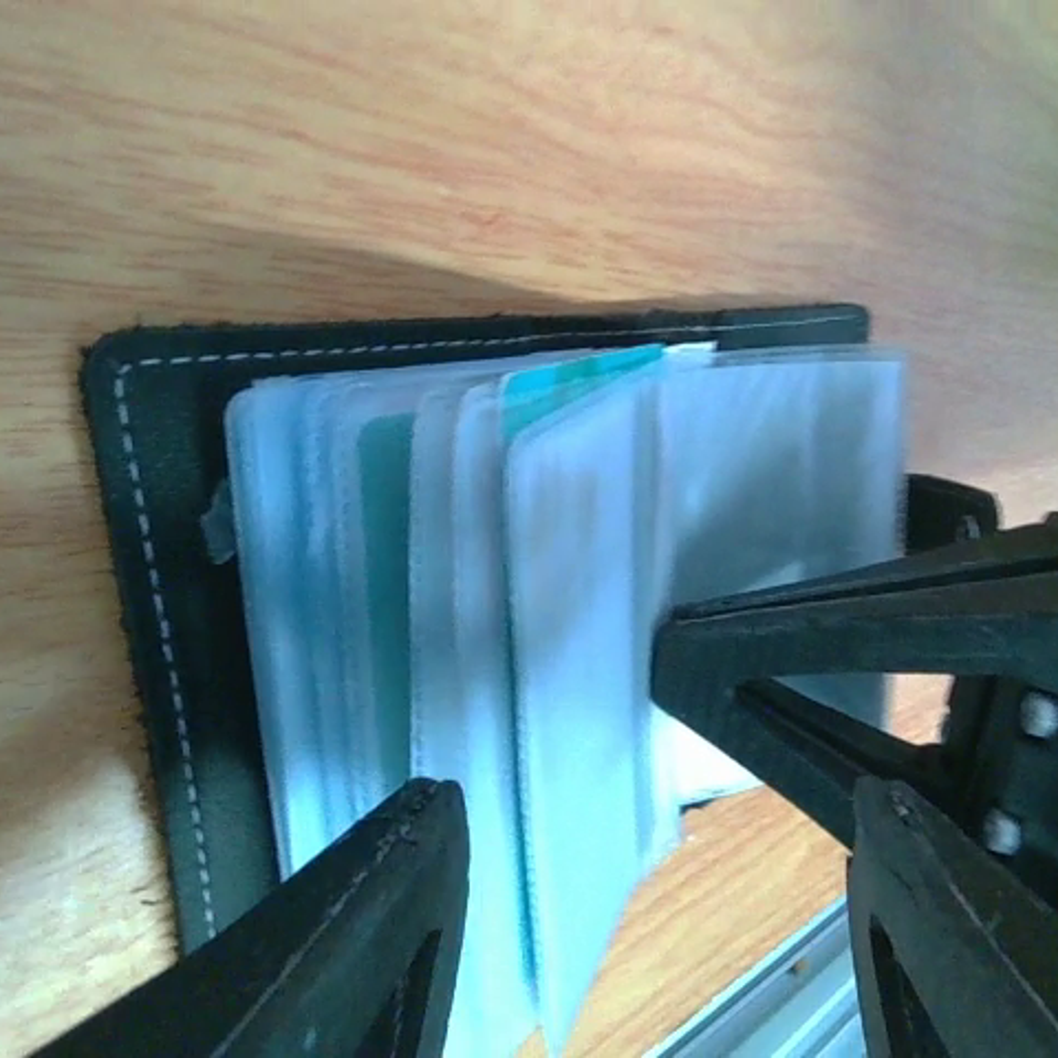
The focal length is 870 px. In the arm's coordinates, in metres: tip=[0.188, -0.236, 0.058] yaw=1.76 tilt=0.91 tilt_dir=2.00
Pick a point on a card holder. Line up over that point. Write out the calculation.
Card holder: pixel (157, 384)
Where the gripper would land: (511, 754)
Error right in the image ≈ -0.028 m
Error up in the image ≈ 0.047 m
Image right, in the arm's axes = (cos(yaw), sin(yaw)) = (cos(1.76), sin(1.76)) = (-0.188, 0.982)
Image up, in the arm's axes = (-sin(yaw), cos(yaw)) = (-0.982, -0.188)
Move = error right * image right + error up * image up = -0.028 * (-0.188, 0.982) + 0.047 * (-0.982, -0.188) = (-0.041, -0.036) m
Goal = tip + move = (0.188, -0.236) + (-0.041, -0.036) = (0.147, -0.272) m
Length of the move = sqrt((-0.041)^2 + (-0.036)^2) = 0.055 m
Lined up to begin with (within 0.02 m)? 0.055 >= 0.02, so no
